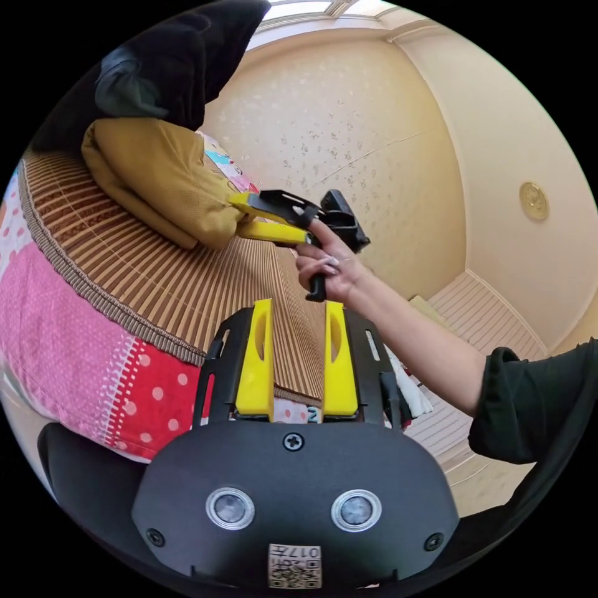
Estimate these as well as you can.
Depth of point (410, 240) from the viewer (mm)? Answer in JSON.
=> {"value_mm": 2459}
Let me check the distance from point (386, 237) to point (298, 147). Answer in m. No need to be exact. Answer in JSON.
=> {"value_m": 1.74}
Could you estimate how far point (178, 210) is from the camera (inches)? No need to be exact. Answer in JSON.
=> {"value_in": 7}
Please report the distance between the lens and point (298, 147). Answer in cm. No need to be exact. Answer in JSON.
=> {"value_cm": 147}
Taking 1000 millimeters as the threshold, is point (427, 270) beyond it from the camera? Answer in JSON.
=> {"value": true}
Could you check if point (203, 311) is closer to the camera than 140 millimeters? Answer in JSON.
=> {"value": false}
